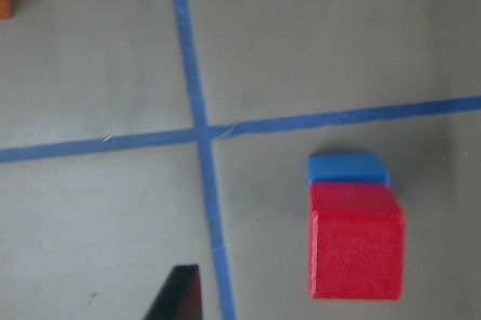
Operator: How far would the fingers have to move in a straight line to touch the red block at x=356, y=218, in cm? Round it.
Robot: 10
